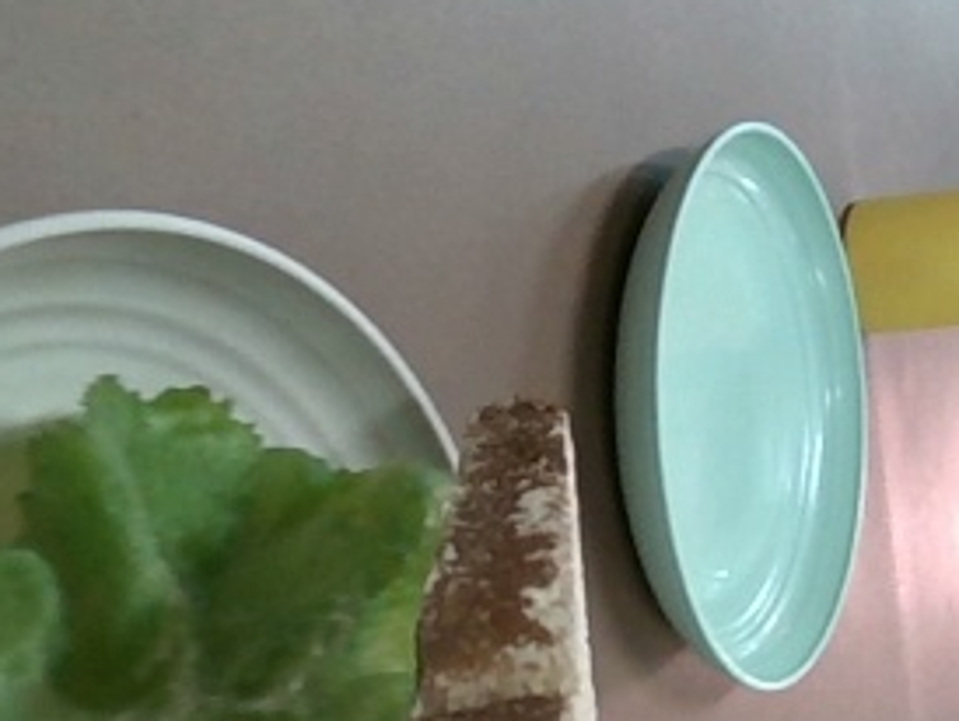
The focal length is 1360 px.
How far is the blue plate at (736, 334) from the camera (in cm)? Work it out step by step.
True size: about 19.8 cm
Edges: (742, 124), (742, 680)
Apparent size = 680 - 124 = 556 px
Depth = focal length * true size / apparent size = 1360 * 19.8 / 556 = 48.4 cm
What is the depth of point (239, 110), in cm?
28.8
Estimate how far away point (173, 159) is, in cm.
27.1
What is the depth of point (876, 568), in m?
0.697
